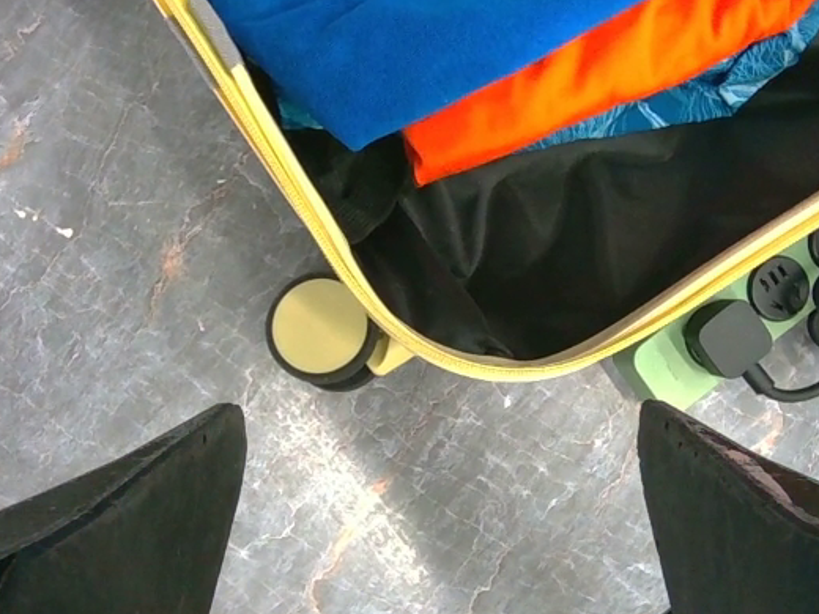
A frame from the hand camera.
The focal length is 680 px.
How far must you still advance to be level with the green power strip at pixel (x=660, y=372)? -> Around 5.4 inches to go.
Is the caster wheel at pixel (x=322, y=334) still farther away than 2.1 inches along the line the tool tip is pointing? -> yes
distance gripper fingertips→the blue garment at pixel (x=378, y=30)? -> approx 8.3 inches
do i go right to grab the green power strip at pixel (x=660, y=372)? -> yes
Give the lateral move that would center the gripper on the caster wheel at pixel (x=322, y=334). -> About 2.2 inches to the left, I think.
